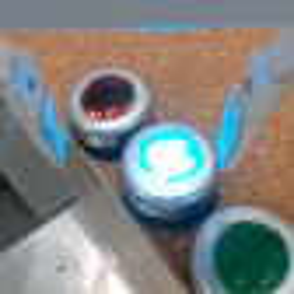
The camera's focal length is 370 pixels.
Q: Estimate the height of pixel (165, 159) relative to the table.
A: ~0.04 metres
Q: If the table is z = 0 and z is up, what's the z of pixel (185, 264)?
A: ~0.00 metres
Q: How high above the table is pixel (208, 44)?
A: ~0.00 metres
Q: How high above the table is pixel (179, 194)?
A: ~0.04 metres
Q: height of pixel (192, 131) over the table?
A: ~0.04 metres
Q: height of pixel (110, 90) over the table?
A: ~0.04 metres
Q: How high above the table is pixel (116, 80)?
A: ~0.04 metres
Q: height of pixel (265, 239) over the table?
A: ~0.04 metres
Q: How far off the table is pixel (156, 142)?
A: ~0.04 metres
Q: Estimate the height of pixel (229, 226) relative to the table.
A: ~0.04 metres
